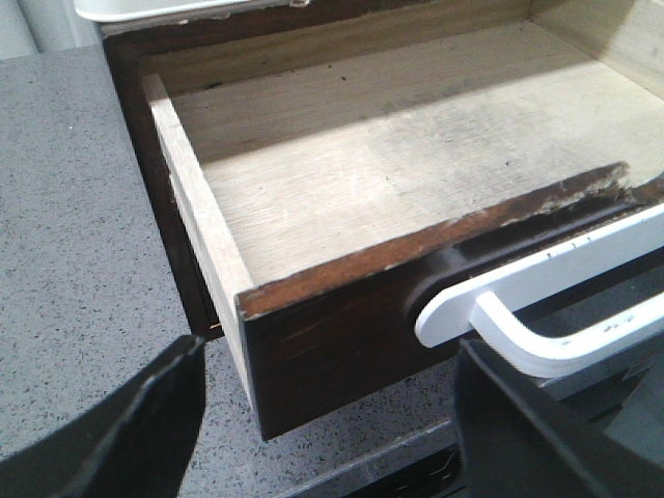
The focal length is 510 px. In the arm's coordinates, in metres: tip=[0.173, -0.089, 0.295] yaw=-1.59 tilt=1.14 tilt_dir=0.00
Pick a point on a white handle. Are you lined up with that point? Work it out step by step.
White handle: at (535, 355)
Spot straight below the gripper: (332, 493)
Gap right in the picture ≈ 0.062 m
Gap up in the picture ≈ 0.024 m
Picture right, in the arm's axes = (cos(yaw), sin(yaw)) = (cos(-1.59), sin(-1.59)) = (-0.019, -1.000)
Picture up, in the arm's axes = (-sin(yaw), cos(yaw)) = (1.000, -0.019)
Move = gap right × picture right + gap up × picture up = 0.062 × (-0.019, -1.000) + 0.024 × (1.000, -0.019) = (0.023, -0.062) m
New position = tip + move = (0.173, -0.089) + (0.023, -0.062) = (0.196, -0.151) m
Length of the move = √(0.023² + (-0.062)²) = 0.066 m
Lined up (within 0.02 m)? 0.066 ≥ 0.02, so no
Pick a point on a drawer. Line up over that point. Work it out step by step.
Drawer: at (342, 147)
Spot straight below the gripper: (332, 493)
Gap right in the picture ≈ 0.004 m
Gap up in the picture ≈ 0.184 m
Picture right, in the arm's axes = (cos(yaw), sin(yaw)) = (cos(-1.59), sin(-1.59)) = (-0.019, -1.000)
Picture up, in the arm's axes = (-sin(yaw), cos(yaw)) = (1.000, -0.019)
Move = gap right × picture right + gap up × picture up = 0.004 × (-0.019, -1.000) + 0.184 × (1.000, -0.019) = (0.184, -0.007) m
New position = tip + move = (0.173, -0.089) + (0.184, -0.007) = (0.357, -0.096) m
Length of the move = √(0.184² + (-0.007)²) = 0.184 m
Already lined up (within 0.02 m)? 0.184 ≥ 0.02, so no
